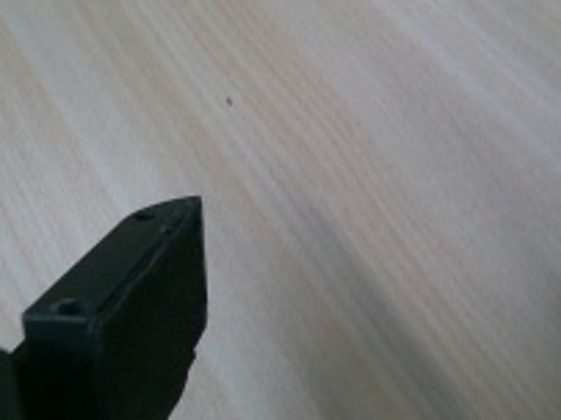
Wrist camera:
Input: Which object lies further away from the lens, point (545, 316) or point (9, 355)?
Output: Point (545, 316)
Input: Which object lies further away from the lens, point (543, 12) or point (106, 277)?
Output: Point (543, 12)
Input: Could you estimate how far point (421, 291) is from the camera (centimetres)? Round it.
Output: 12 cm
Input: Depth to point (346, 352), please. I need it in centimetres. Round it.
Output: 12 cm
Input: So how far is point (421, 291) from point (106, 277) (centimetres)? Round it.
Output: 7 cm
